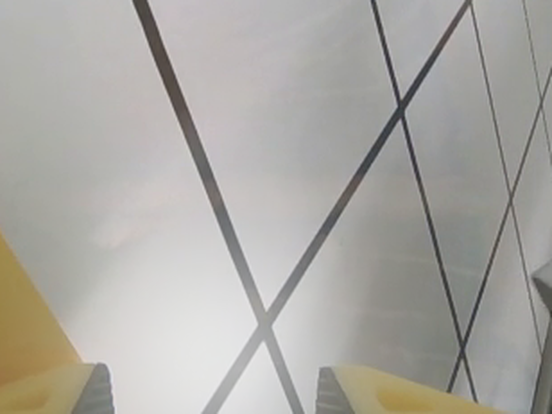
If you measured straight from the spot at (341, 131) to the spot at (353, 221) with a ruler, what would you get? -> They're about 0.025 m apart.
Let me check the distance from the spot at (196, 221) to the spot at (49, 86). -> Around 0.042 m.
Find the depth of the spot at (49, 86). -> The camera is 0.102 m from the spot at (49, 86).
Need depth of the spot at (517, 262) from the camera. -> Maybe 0.353 m.
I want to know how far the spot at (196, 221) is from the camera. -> About 0.134 m from the camera.
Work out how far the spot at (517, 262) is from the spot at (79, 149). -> I get 0.286 m.
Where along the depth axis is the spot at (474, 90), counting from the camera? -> 0.299 m from the camera.
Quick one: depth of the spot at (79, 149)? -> Around 0.108 m.
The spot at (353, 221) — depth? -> Roughly 0.195 m.
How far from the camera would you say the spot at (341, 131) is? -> The depth is 0.189 m.
